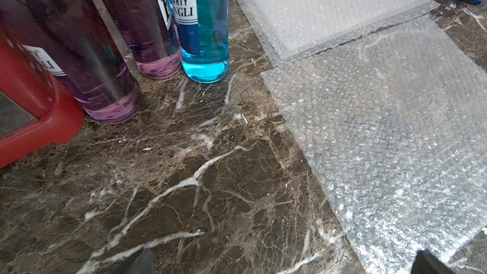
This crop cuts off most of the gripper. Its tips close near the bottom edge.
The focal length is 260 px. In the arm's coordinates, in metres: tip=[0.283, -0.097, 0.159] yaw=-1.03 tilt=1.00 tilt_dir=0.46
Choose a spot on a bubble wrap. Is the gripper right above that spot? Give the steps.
Bubble wrap: at (422, 149)
Spot straight below the gripper: (262, 271)
Error right in the image ≈ 0.185 m
Error up in the image ≈ 0.118 m
Image right, in the arm's axes = (cos(yaw), sin(yaw)) = (cos(-1.03), sin(-1.03)) = (0.515, -0.857)
Image up, in the arm's axes = (-sin(yaw), cos(yaw)) = (0.857, 0.515)
Move = error right × image right + error up × image up = 0.185 × (0.515, -0.857) + 0.118 × (0.857, 0.515) = (0.196, -0.098) m
Target = tip + move = (0.283, -0.097) + (0.196, -0.098) = (0.479, -0.195) m
Length of the move = √(0.196² + (-0.098)²) = 0.219 m
Lined up (within 0.02 m)? 0.219 ≥ 0.02, so no
